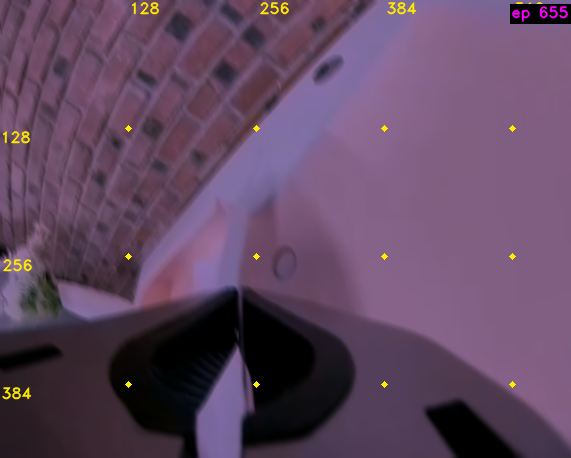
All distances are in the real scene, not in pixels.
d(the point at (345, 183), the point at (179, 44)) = 360 mm
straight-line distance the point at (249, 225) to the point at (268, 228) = 36 mm
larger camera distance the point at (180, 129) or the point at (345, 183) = the point at (180, 129)
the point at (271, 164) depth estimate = 271 mm
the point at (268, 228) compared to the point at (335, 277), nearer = the point at (335, 277)
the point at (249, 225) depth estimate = 243 mm
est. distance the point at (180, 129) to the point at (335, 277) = 387 mm
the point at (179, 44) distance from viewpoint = 221 mm
